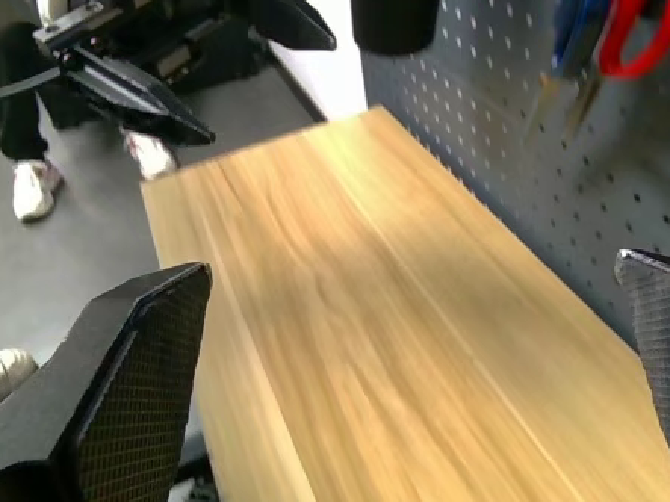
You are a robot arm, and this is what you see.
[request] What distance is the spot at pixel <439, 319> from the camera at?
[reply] ~431 millimetres
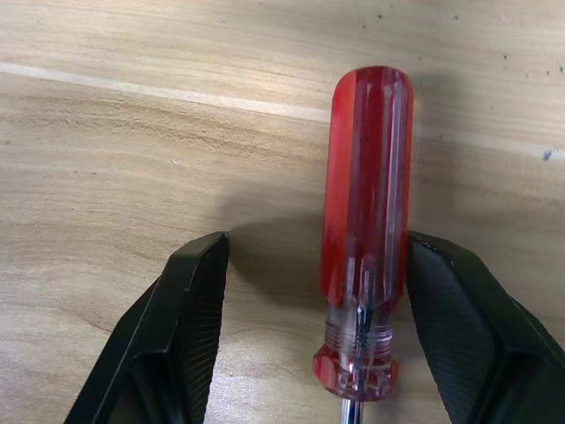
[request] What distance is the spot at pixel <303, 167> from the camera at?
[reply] ~104 millimetres
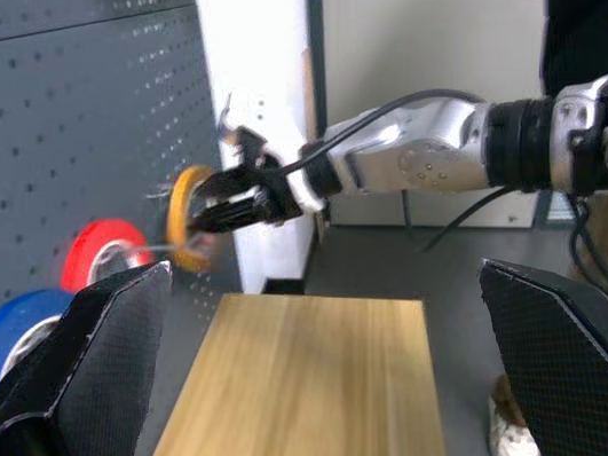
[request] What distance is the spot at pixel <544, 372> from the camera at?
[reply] ~80 millimetres
